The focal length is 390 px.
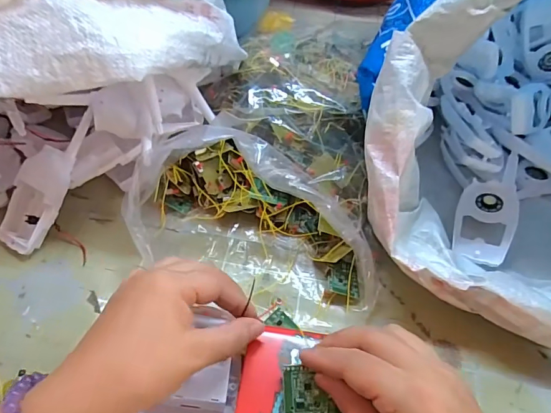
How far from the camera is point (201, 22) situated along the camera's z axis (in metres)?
0.362

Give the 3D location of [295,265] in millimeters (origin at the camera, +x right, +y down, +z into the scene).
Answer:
(21, 63, 420)

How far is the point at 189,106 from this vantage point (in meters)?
0.426

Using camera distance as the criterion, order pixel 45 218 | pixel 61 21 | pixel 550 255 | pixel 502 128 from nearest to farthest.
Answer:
pixel 61 21 < pixel 45 218 < pixel 550 255 < pixel 502 128

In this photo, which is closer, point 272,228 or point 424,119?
point 424,119

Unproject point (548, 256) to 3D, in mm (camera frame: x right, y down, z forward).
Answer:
(304, 57, 448)

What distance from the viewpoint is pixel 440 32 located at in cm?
33.1

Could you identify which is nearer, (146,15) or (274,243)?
(146,15)

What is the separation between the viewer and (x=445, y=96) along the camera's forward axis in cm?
52.6

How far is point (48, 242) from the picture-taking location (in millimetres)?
408

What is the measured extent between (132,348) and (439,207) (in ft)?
1.287

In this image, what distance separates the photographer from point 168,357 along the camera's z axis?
0.211 meters

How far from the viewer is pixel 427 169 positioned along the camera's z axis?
1.790 ft

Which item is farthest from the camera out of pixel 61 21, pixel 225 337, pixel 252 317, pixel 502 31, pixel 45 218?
pixel 502 31

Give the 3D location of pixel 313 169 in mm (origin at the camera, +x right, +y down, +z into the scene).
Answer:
(40, -39, 423)

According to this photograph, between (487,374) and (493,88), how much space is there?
32.6 centimetres

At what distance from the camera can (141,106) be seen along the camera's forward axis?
393mm

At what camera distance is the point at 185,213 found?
17.65 inches

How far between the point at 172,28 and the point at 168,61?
0.031 metres

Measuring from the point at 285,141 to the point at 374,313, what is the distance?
200 millimetres

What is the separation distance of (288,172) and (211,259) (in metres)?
0.120

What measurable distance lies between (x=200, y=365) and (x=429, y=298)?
10.45 inches

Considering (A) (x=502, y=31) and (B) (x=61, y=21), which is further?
(A) (x=502, y=31)
